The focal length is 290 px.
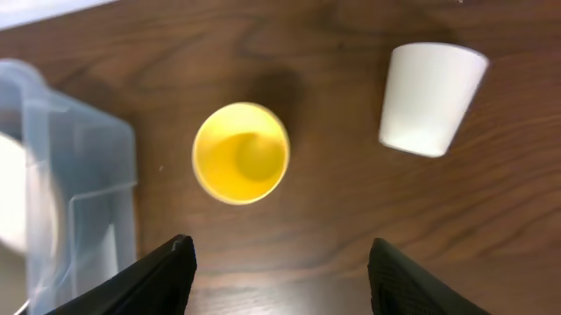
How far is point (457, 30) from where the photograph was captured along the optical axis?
0.29 meters

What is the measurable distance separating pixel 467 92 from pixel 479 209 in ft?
0.40

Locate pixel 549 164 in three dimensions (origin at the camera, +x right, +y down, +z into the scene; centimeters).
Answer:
(26.0, 0.7, 27.0)

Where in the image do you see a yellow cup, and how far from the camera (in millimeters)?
[240, 154], 303 millimeters

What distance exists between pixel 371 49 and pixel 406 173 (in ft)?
0.44

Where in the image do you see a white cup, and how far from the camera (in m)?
(430, 95), 0.231 m

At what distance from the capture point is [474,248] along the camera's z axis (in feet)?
0.90

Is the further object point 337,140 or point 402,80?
point 337,140

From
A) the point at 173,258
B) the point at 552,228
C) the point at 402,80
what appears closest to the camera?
the point at 173,258

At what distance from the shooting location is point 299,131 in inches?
11.84

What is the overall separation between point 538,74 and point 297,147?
0.805 feet

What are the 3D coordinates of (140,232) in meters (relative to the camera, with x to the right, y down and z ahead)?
(-0.153, 0.085, 0.316)

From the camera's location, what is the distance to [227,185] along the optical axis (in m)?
0.25

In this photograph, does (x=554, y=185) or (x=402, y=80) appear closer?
(x=402, y=80)

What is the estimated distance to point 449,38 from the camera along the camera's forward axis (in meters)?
0.29

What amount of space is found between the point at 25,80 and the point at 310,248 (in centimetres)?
27.4

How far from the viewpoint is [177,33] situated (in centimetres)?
32.4

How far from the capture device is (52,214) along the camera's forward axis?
0.19 metres

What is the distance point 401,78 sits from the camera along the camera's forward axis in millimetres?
245
